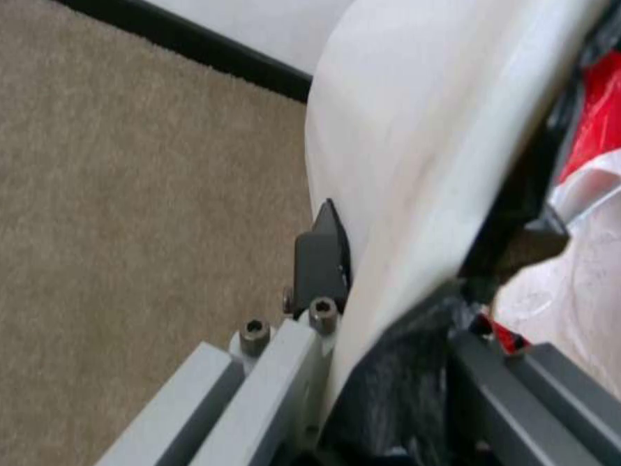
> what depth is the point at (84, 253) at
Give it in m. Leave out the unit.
0.410
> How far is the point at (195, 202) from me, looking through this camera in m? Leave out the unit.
0.486
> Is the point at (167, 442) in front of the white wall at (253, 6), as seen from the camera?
Yes
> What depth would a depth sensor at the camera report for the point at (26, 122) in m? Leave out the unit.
0.424
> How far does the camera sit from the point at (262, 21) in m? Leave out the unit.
0.522
